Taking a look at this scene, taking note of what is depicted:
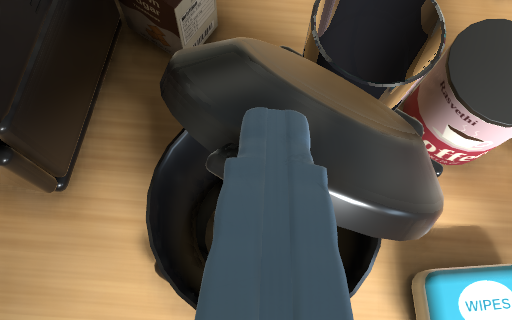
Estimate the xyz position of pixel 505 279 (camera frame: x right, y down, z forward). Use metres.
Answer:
(0.274, 0.131, 0.530)

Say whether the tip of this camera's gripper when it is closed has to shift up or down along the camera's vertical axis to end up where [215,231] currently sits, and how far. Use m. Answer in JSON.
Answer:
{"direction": "down", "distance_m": 0.025}

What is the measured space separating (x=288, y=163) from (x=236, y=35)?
1.872 feet

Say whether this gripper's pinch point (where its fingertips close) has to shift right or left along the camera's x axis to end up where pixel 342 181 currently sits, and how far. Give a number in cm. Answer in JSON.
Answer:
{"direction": "right", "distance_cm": 2.5}

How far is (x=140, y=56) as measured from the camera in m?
0.656

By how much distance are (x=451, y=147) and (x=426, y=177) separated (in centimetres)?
39.9

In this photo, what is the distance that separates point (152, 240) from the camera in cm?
28.9

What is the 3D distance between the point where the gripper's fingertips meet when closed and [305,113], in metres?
0.021

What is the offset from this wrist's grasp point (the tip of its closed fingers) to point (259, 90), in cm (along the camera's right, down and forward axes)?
(-0.5, -1.7, 2.0)

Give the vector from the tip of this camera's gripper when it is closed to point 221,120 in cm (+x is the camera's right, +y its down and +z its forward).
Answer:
(-1.9, -0.5, 1.1)

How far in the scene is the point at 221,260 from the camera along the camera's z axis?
3.68 inches

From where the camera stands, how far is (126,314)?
56.1 centimetres

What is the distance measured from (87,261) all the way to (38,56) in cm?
25.1

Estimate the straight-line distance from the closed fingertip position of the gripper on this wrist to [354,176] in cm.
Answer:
3.6

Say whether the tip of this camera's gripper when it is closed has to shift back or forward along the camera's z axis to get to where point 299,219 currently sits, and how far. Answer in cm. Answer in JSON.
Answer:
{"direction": "back", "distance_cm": 6.1}

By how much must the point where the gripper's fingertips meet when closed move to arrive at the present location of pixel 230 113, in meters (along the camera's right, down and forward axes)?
(-0.016, -0.007, 0.013)

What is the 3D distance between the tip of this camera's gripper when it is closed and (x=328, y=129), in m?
0.026

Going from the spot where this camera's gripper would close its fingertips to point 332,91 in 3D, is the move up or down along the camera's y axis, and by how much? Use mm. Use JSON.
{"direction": "up", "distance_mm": 22}

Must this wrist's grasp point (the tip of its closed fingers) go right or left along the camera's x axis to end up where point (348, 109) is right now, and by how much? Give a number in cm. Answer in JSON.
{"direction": "right", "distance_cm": 3.3}

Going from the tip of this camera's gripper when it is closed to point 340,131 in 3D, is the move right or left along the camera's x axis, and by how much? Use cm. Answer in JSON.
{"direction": "right", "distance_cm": 2.6}
